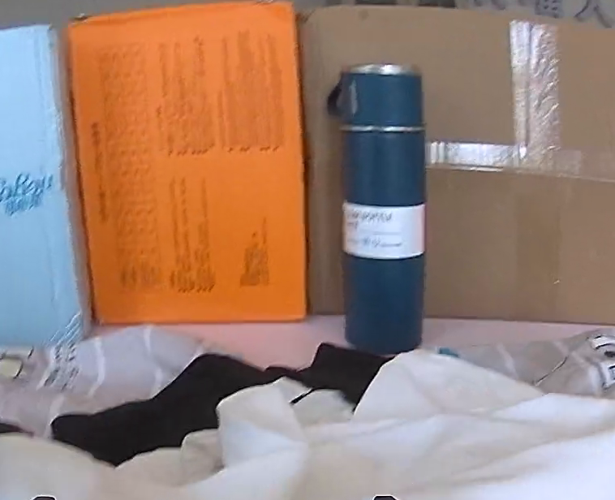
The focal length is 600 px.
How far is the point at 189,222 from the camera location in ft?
1.68

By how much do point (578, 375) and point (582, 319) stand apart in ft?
0.77

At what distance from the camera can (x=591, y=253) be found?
51.8 cm

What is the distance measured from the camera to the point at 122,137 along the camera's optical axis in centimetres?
49.6

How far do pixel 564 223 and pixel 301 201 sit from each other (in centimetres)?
23.6

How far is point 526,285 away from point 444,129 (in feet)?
0.52

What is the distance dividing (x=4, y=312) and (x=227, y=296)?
0.630 feet

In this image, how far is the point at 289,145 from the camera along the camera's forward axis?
1.639ft

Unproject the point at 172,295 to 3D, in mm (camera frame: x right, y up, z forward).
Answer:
(-119, -39, 526)

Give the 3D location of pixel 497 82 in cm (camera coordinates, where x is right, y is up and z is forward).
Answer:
(16.3, 14.6, 48.7)

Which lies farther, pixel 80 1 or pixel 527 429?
pixel 80 1

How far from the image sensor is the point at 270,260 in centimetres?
52.0

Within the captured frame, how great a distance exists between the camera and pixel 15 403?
0.32m

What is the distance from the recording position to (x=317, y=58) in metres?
0.49

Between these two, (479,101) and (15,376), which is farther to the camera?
(479,101)

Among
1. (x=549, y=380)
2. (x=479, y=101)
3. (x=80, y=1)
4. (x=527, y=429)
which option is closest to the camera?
(x=527, y=429)

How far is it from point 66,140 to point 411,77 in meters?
0.27

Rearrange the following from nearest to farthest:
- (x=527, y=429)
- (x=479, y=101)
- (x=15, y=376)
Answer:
(x=527, y=429), (x=15, y=376), (x=479, y=101)

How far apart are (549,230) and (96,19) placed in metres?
0.43

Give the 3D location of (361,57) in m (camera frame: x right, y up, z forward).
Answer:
(0.048, 0.161, 0.487)

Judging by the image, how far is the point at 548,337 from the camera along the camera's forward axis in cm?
50.9

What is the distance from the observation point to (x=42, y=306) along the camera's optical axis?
0.46m

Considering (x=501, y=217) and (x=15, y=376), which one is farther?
(x=501, y=217)
